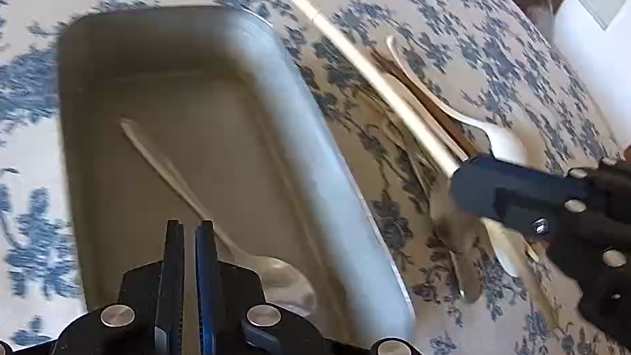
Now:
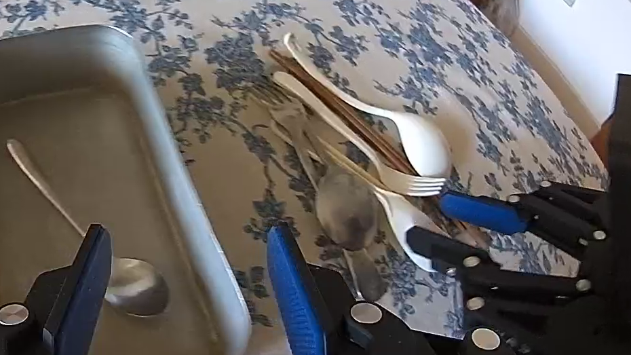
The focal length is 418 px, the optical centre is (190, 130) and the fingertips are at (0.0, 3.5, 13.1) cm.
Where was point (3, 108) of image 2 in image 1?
[111, 84]
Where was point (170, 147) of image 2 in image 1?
[321, 138]
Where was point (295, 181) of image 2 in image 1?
[406, 183]
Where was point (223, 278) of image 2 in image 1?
[384, 279]
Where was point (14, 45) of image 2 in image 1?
[137, 17]
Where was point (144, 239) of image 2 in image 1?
[274, 236]
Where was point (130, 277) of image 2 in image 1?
[284, 279]
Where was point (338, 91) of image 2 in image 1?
[434, 98]
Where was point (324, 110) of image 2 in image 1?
[426, 114]
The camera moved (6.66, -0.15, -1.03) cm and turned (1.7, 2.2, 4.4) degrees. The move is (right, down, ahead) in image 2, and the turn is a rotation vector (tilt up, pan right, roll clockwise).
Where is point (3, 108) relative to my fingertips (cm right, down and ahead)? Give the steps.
Match in image 1: (111, 84)
Lens distortion: too large to triangulate
Estimated depth ≈ 26.2 cm
Right of the camera ≈ -12.6 cm
Down from the camera ≈ -1.5 cm
From the fingertips = (right, down, depth) − fingertips = (-12.6, -1.5, 26.2) − (0.0, 3.5, 13.1) = (-12.6, -5.0, 13.1) cm
Would the fingertips close on that exact spot? no
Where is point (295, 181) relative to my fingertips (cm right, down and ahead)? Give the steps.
Match in image 1: (406, 183)
Lens distortion: too large to triangulate
Estimated depth ≈ 25.9 cm
Right of the camera ≈ 6.7 cm
Down from the camera ≈ 3.3 cm
From the fingertips = (right, down, depth) − fingertips = (6.7, 3.3, 25.9) − (0.0, 3.5, 13.1) = (6.7, -0.2, 12.8) cm
Would the fingertips close on that exact spot? no
